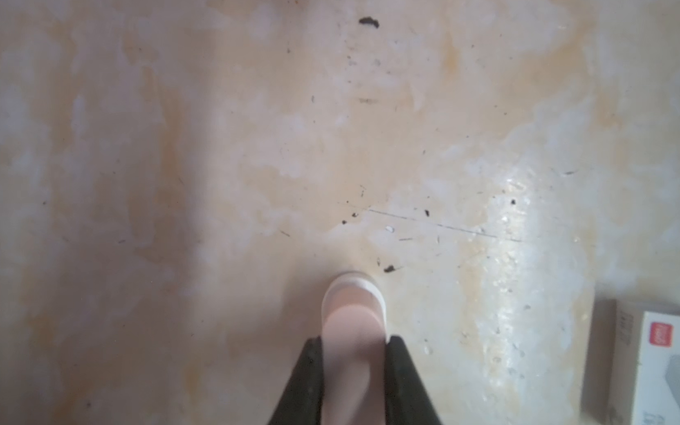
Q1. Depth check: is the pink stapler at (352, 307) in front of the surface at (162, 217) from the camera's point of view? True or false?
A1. True.

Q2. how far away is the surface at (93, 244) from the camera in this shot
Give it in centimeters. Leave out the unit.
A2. 13.4

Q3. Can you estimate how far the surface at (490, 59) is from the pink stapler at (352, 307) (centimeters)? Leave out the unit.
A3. 11.5

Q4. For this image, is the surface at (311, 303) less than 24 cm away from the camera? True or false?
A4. True.

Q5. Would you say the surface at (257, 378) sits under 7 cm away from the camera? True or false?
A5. False.

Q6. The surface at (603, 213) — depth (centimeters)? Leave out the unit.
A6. 11.8

